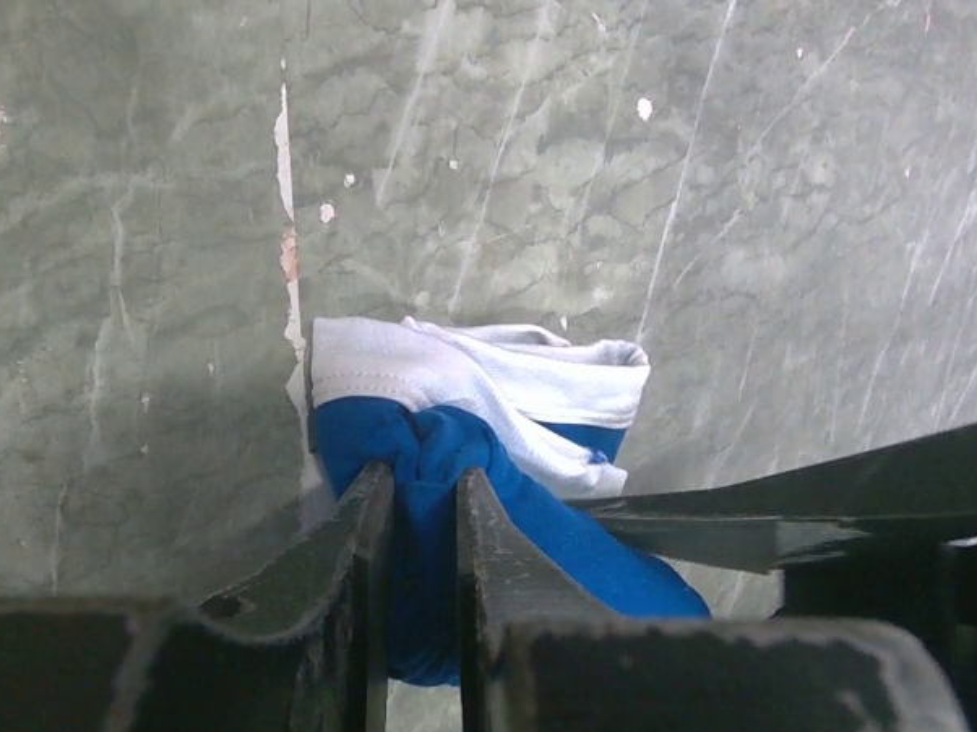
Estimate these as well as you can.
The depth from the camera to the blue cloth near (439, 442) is 14.5 centimetres.
